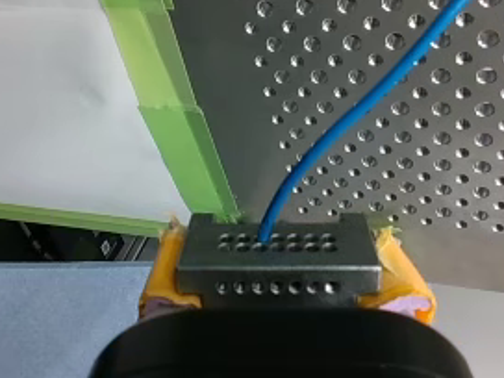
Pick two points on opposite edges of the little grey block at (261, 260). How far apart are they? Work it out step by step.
Real size ≈ 3.9 cm
Edges: (180, 260), (377, 260)
Size in the image = 377 − 180 = 197 px
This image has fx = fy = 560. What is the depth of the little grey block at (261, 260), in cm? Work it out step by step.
Distance from the camera = focal length × real size / size in the image = 560 × 3.9 / 197 = 11.1 cm
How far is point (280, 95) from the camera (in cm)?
30.7
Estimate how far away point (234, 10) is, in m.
0.276
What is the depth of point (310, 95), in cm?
30.2
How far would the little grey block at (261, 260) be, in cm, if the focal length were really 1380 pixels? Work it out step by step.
Distance from the camera = focal length × real size / size in the image = 1380 × 3.9 / 197 = 27.3 cm
